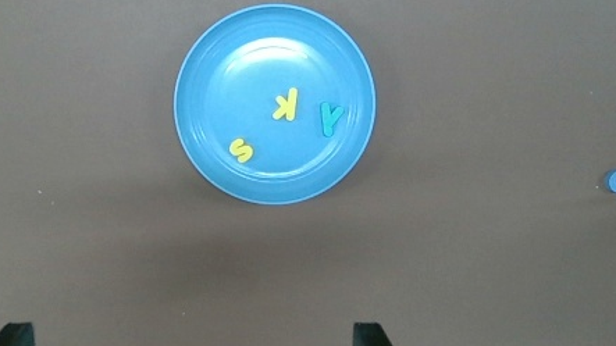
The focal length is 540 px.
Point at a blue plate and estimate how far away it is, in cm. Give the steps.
Position in the image: (276, 96)
Opposite edges: (174, 104), (374, 104)
Size in pixels = 374 - 174 = 200 px
True size ≈ 19.7 cm
Depth = focal length * true size / size in pixels = 540 * 19.7 / 200 = 53.2 cm
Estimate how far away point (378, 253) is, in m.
0.570
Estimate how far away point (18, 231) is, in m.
0.574
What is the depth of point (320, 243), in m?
0.570
